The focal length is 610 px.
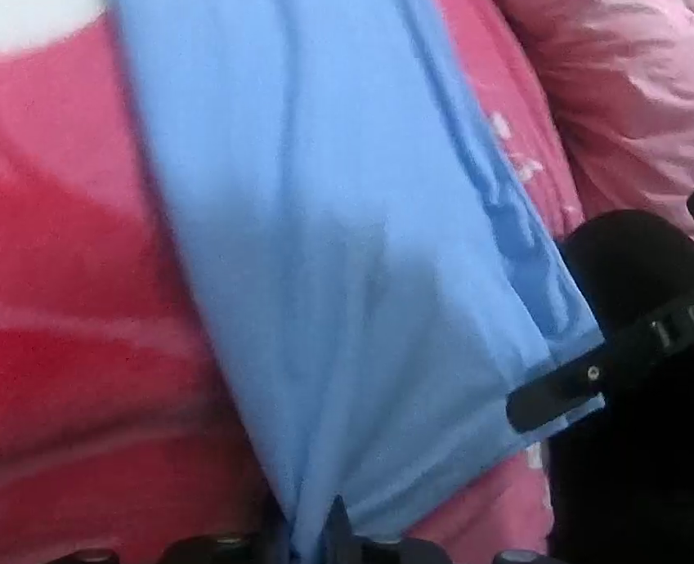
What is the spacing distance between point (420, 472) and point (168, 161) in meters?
0.112

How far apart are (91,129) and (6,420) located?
0.068 meters

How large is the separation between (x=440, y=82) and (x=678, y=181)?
31.5cm

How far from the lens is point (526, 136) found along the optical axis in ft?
1.235

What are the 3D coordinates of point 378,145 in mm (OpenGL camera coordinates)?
(11, 47, -204)

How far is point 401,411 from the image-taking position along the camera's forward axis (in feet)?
0.582

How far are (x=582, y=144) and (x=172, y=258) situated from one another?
18.33 inches

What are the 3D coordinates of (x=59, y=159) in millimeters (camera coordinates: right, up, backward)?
(-59, 27, -116)

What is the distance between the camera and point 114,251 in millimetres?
118

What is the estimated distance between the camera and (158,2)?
0.148 meters

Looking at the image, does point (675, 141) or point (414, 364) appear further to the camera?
point (675, 141)

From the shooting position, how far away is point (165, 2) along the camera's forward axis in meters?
0.150

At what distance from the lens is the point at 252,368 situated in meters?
0.134

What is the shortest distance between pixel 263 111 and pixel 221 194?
3.7 cm

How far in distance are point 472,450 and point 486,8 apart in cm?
38.0

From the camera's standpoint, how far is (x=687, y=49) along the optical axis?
1.362 feet

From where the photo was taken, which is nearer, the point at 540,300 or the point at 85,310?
the point at 85,310

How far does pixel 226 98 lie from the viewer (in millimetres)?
158

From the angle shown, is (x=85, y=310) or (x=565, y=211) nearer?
(x=85, y=310)

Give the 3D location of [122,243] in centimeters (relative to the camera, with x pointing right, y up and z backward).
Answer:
(-4.6, 0.9, -12.0)

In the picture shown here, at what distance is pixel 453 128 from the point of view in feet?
0.821

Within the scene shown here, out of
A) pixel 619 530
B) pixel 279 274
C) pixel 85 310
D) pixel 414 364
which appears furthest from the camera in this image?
pixel 619 530

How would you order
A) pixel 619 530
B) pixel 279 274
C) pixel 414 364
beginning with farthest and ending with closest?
1. pixel 619 530
2. pixel 414 364
3. pixel 279 274
